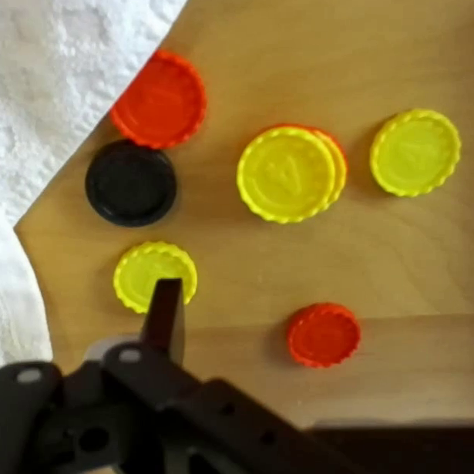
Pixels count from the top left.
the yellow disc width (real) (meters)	0.03
